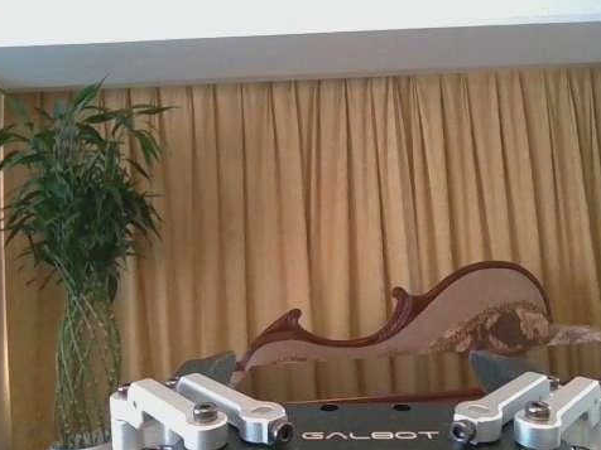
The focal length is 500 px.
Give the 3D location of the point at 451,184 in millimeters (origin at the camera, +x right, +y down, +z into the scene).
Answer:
(1007, -266, 3270)

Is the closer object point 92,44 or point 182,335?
point 92,44

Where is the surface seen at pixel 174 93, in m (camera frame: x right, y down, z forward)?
(-0.811, -0.850, 3.317)

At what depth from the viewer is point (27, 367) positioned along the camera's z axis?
310.5 cm

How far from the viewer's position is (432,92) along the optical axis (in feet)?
10.870

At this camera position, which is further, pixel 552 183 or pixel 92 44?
pixel 552 183

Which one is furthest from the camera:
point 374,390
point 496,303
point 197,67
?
point 197,67

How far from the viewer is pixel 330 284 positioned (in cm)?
317.4

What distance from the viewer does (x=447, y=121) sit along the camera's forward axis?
10.876 feet

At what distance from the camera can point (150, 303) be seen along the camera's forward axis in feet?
10.363

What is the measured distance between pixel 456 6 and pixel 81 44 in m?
1.877

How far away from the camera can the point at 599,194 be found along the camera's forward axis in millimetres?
3241

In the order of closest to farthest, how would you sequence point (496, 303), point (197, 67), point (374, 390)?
1. point (374, 390)
2. point (496, 303)
3. point (197, 67)

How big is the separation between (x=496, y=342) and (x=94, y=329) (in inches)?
77.18

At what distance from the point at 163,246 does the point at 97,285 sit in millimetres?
718

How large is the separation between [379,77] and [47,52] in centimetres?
192.4

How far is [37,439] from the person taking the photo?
10.169 ft

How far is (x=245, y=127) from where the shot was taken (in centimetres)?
329.0

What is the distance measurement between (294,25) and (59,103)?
1313 millimetres

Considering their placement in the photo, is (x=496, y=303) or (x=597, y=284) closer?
(x=496, y=303)

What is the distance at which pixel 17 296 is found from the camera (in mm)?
3151

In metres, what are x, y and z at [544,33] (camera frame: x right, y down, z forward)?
(1.306, -1.025, 2.612)

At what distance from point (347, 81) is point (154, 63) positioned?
3.997 ft
